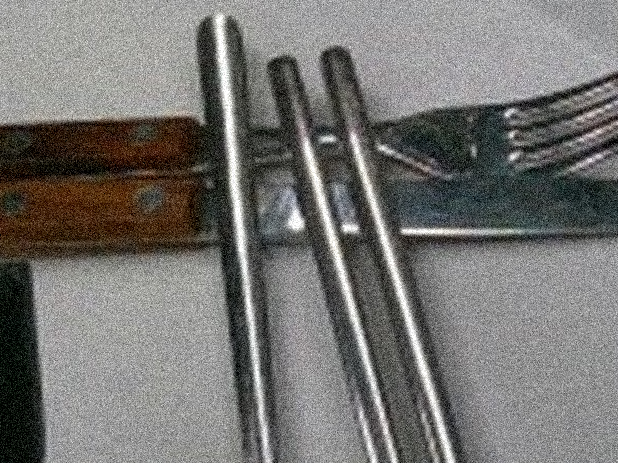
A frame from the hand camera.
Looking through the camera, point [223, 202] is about 0.177 m away.
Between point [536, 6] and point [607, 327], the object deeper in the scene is point [536, 6].
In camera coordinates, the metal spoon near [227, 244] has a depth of 0.172 m.
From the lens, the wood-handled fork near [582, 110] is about 0.182 m away.
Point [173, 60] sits 0.217 m from the camera.
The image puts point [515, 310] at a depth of 0.162 m.
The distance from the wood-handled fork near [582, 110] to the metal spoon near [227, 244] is 0.077 m.
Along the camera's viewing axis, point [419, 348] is 0.153 m out.
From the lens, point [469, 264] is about 0.170 m away.
